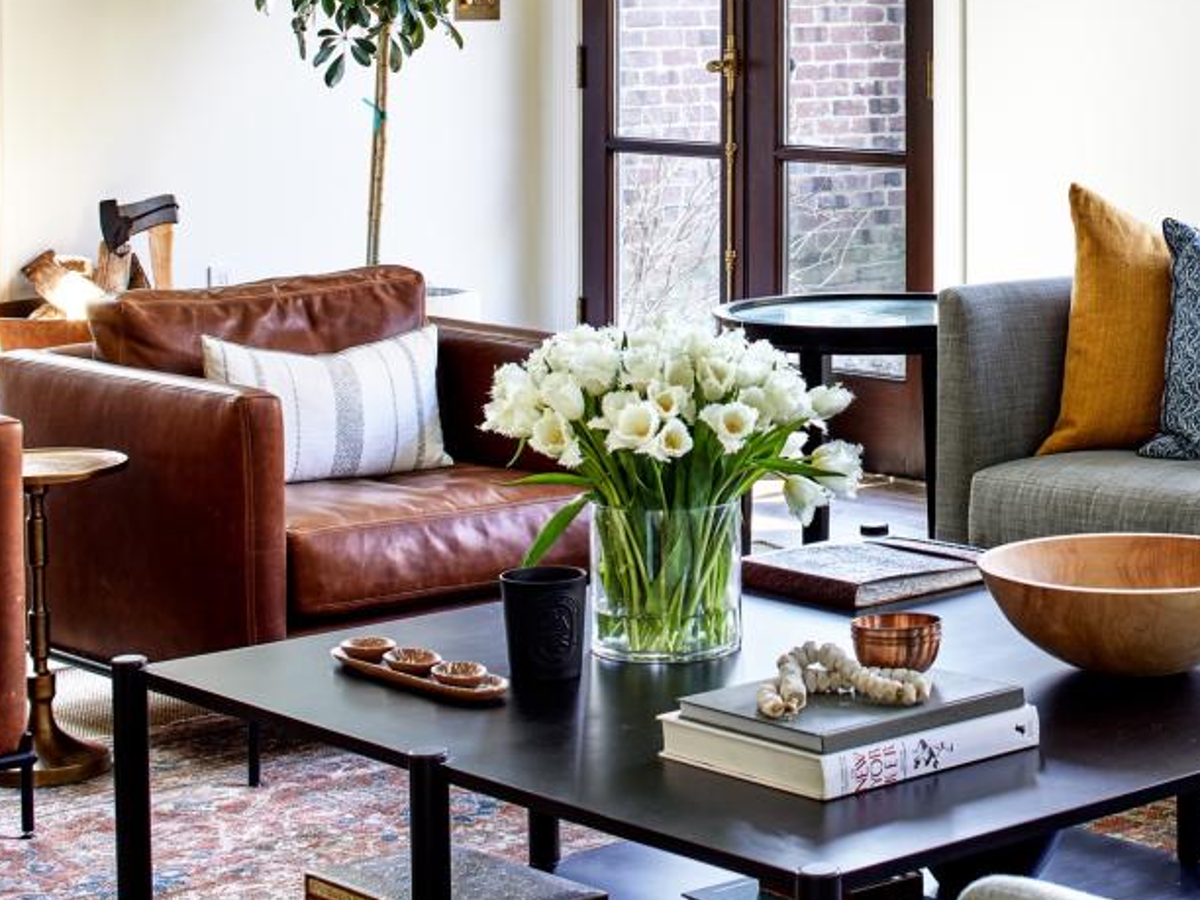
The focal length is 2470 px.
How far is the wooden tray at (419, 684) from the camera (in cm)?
277.9
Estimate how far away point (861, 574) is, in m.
3.299
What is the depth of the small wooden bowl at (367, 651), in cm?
291.4
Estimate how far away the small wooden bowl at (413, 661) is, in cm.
285.5
